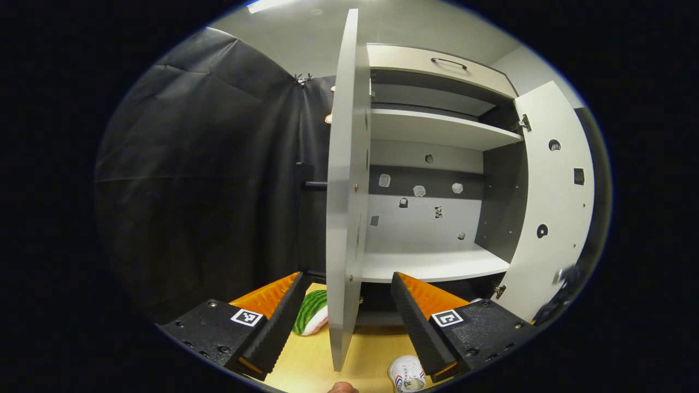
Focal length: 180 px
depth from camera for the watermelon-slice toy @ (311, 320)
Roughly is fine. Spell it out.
Forty-four centimetres
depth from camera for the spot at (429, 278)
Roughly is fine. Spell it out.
Thirty-five centimetres
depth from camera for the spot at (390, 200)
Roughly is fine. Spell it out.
Fifty-eight centimetres
